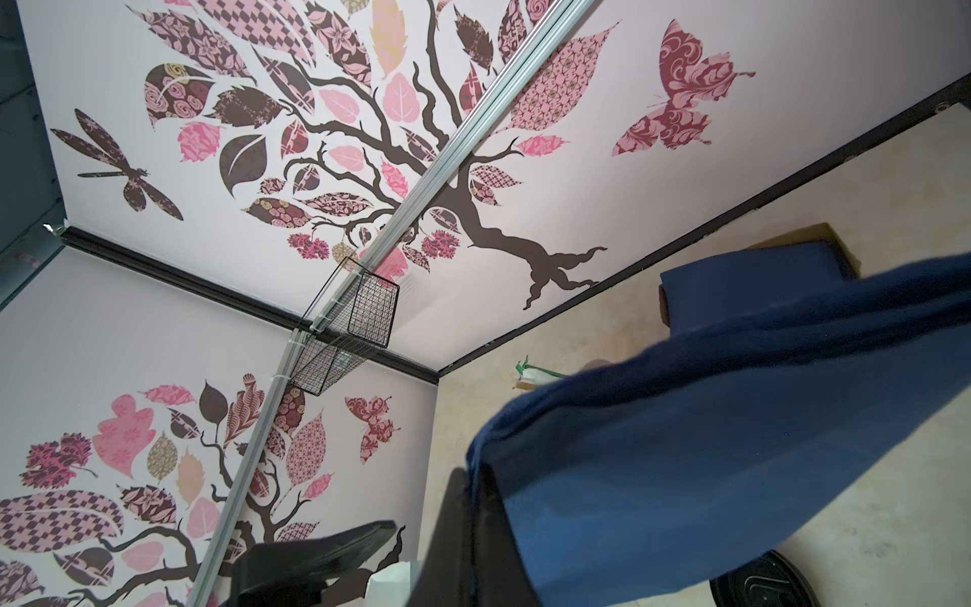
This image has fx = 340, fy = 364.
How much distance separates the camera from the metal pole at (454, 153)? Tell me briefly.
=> It's about 52.9cm away.
